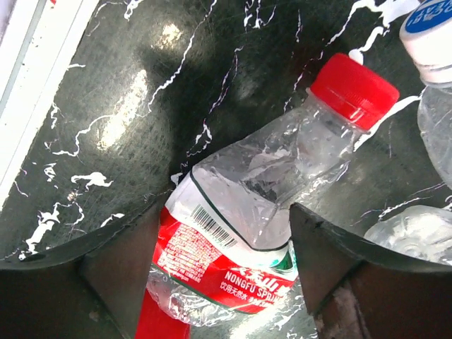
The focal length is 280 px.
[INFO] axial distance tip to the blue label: 0.025 metres
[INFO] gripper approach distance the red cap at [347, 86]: 0.010 metres
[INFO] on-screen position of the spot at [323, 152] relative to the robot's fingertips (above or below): above
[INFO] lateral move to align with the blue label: right: 0.075 metres
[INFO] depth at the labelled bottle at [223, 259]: 0.135 metres
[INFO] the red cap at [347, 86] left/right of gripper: right
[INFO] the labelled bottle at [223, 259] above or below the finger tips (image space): below
